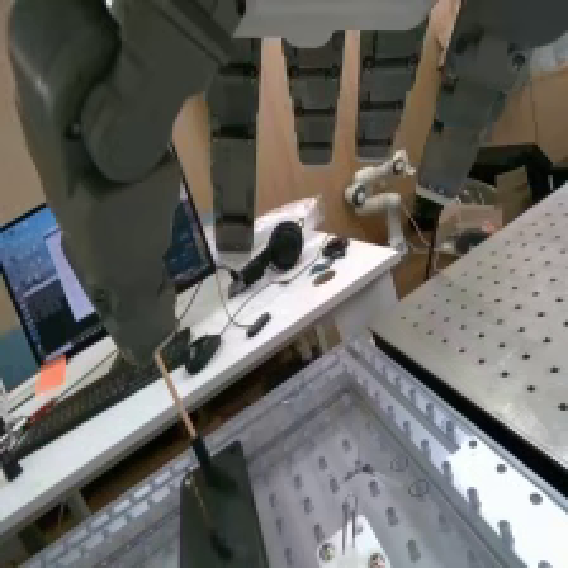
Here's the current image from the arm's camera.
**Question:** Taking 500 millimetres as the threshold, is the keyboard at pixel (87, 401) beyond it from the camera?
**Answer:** yes

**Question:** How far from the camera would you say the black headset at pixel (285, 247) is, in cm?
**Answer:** approximately 103.3 centimetres

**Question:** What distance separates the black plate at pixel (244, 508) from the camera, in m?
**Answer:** approximately 0.299 metres

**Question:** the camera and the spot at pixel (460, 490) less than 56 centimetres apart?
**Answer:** yes

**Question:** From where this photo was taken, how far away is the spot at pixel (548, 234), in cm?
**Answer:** approximately 44.3 centimetres

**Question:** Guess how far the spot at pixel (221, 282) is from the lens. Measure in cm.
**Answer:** approximately 123.9 centimetres

